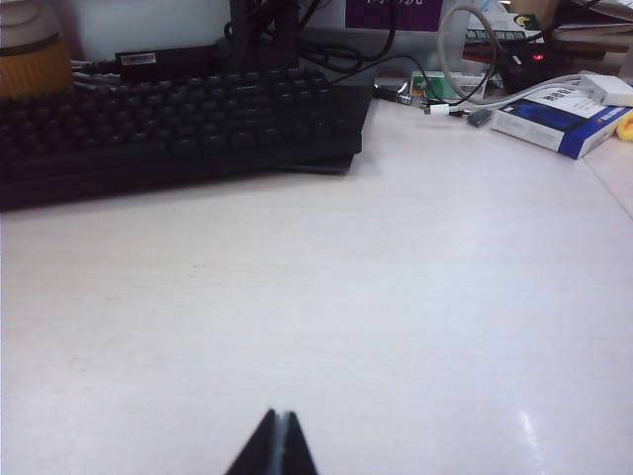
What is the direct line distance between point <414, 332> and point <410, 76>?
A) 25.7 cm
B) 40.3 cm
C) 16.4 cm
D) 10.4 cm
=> B
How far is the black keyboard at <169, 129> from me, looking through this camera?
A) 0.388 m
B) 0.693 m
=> A
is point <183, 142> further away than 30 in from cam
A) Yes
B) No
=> B
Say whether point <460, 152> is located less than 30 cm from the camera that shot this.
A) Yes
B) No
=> B
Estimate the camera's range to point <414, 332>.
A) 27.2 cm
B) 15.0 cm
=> A
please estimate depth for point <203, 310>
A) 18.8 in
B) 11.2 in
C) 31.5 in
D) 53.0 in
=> B
